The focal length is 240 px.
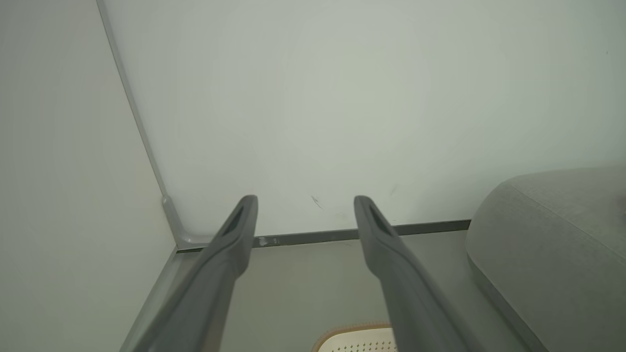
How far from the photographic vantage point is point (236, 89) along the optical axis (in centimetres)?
69.1

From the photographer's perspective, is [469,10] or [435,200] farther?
[435,200]

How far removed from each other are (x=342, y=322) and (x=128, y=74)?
0.895m

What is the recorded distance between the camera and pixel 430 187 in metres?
0.855

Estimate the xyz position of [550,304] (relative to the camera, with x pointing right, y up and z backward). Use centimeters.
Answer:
(44.4, -24.0, -42.0)

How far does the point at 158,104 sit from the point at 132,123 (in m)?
0.090

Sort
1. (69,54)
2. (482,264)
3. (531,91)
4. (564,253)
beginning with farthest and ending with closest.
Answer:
(531,91) → (482,264) → (69,54) → (564,253)

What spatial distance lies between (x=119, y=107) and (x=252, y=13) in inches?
16.81

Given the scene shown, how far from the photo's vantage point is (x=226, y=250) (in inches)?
3.04

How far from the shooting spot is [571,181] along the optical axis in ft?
1.648

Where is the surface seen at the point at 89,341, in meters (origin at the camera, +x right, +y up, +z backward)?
(-0.437, -0.323, -0.431)

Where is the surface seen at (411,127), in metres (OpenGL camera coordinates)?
(0.305, 0.149, -0.759)

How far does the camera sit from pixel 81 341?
41.3 centimetres

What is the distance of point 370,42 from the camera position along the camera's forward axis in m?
0.653

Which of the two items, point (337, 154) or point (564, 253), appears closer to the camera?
point (564, 253)

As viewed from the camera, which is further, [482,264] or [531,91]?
[531,91]

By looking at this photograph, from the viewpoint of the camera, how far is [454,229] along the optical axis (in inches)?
36.81

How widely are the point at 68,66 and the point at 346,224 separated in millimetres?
867

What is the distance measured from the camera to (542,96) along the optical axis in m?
0.723

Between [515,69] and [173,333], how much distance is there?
0.945m

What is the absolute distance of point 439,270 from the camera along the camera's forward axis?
0.770 m

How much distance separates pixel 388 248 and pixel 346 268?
0.786 metres

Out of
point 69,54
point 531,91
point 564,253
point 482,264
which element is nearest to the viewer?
point 564,253
